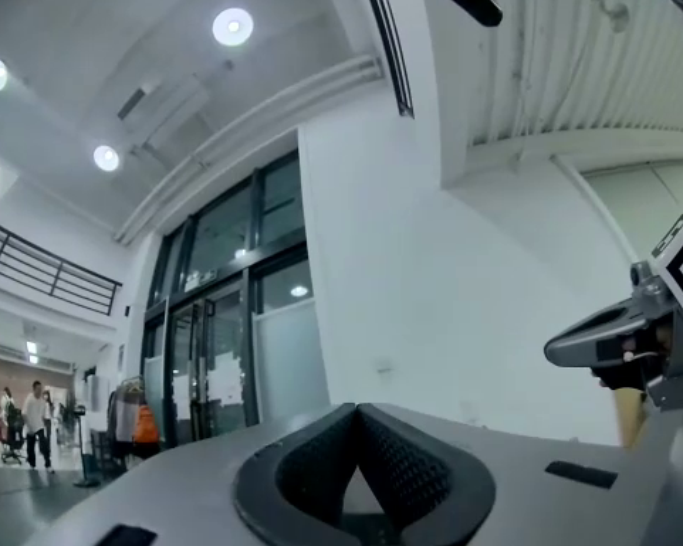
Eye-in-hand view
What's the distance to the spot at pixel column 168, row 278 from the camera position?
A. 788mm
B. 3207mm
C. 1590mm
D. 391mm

B.

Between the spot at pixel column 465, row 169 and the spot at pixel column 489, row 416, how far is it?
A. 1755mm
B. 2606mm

A.

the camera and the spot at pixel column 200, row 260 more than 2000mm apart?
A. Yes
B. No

A.

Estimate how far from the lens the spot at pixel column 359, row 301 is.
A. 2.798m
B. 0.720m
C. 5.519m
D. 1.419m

D.

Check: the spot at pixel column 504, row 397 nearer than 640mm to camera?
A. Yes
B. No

B.

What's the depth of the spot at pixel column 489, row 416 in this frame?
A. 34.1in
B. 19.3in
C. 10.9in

A.

